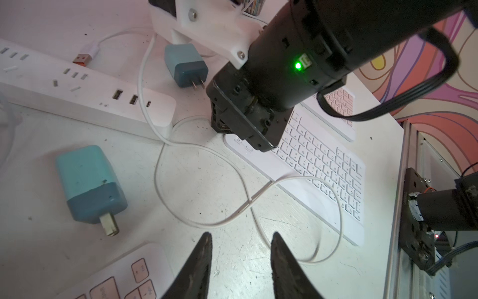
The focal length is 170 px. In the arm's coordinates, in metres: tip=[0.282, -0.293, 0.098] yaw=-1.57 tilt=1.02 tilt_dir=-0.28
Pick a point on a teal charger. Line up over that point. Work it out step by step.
Teal charger: at (93, 192)
Going straight down, the gripper lands at: (204, 242)
Offset right in the picture: about -0.088 m
Offset up in the picture: about 0.028 m
Picture right, in the arm's axes = (cos(yaw), sin(yaw)) = (cos(-1.57), sin(-1.57)) = (0.001, -1.000)
Picture up, in the arm's axes = (-sin(yaw), cos(yaw)) = (1.000, 0.001)
Move = offset right * picture right + offset up * picture up = -0.088 * (0.001, -1.000) + 0.028 * (1.000, 0.001) = (0.028, 0.088) m
Target = tip + move = (0.282, -0.293) + (0.028, 0.088) = (0.310, -0.205) m
Distance to move = sqrt(0.028^2 + 0.088^2) = 0.092 m
Lined up before moving (within 0.02 m)? 0.092 >= 0.02, so no
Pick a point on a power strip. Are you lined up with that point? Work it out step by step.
Power strip: at (43, 83)
Going straight down, the gripper lands at: (204, 242)
Offset right in the picture: about -0.151 m
Offset up in the picture: about 0.109 m
Picture right, in the arm's axes = (cos(yaw), sin(yaw)) = (cos(-1.57), sin(-1.57)) = (0.001, -1.000)
Picture up, in the arm's axes = (-sin(yaw), cos(yaw)) = (1.000, 0.001)
Move = offset right * picture right + offset up * picture up = -0.151 * (0.001, -1.000) + 0.109 * (1.000, 0.001) = (0.109, 0.151) m
Target = tip + move = (0.282, -0.293) + (0.109, 0.151) = (0.391, -0.142) m
Distance to move = sqrt(0.109^2 + 0.151^2) = 0.186 m
Lined up (within 0.02 m)? 0.186 >= 0.02, so no
